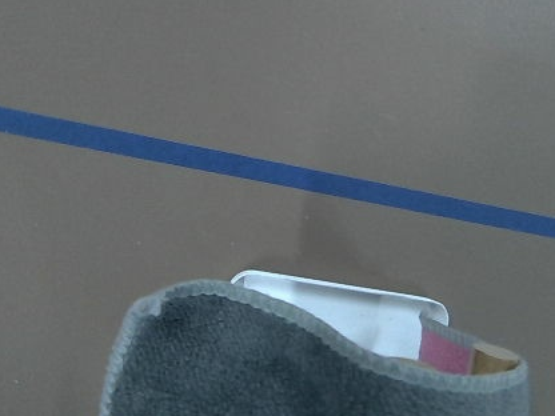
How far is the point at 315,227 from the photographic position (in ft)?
0.924

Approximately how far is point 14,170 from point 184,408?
0.136 m

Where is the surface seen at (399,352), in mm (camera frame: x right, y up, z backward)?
(57, -68, -291)

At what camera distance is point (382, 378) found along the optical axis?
15.4cm

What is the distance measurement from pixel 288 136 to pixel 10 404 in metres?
0.159

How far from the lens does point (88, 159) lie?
26.4cm

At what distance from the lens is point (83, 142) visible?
26.3cm

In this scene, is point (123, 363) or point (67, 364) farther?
point (67, 364)

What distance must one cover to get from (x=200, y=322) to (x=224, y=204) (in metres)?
0.100

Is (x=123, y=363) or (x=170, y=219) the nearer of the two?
(x=123, y=363)

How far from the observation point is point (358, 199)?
28.4 cm

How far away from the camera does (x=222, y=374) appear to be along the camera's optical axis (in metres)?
0.174

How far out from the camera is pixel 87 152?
26.4cm

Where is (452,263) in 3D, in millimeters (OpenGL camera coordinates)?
(84, -27, -294)

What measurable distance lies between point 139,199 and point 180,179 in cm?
1.9

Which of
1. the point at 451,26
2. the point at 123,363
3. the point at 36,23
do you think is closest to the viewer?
the point at 123,363

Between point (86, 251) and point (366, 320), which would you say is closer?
point (86, 251)

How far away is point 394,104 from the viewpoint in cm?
28.3

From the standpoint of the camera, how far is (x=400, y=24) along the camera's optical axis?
0.922 ft

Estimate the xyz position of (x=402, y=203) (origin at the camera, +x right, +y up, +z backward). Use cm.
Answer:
(5.8, 0.2, -28.7)

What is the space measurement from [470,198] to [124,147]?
160 millimetres

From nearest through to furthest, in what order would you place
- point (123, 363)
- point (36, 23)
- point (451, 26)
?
1. point (123, 363)
2. point (36, 23)
3. point (451, 26)

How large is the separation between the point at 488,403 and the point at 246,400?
64mm
